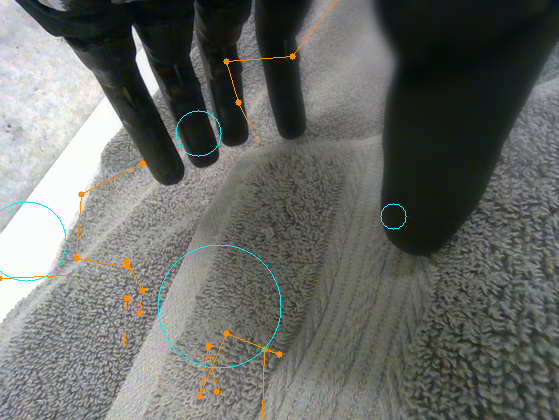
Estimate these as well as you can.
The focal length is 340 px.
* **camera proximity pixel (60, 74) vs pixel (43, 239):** pixel (43, 239)
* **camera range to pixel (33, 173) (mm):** 536
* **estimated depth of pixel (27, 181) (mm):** 528
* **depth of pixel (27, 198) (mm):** 523
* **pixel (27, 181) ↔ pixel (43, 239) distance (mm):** 195
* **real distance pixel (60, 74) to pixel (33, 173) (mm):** 190
